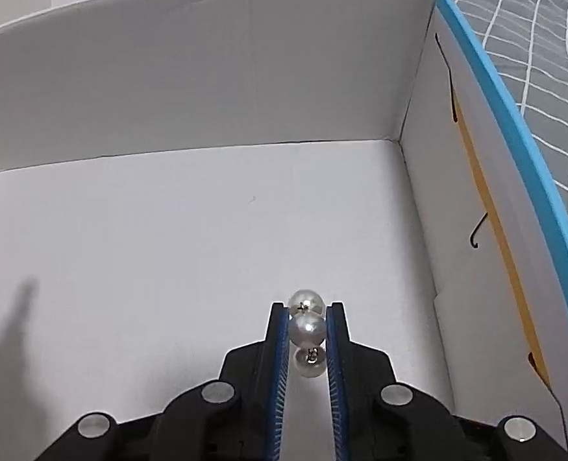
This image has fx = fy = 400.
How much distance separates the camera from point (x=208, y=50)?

Its depth is about 19.7 centimetres.

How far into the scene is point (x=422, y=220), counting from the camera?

It's 22.5 centimetres away.

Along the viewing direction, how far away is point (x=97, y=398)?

Estimated at 18.6 centimetres.

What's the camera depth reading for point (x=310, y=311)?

Around 12.6 centimetres.

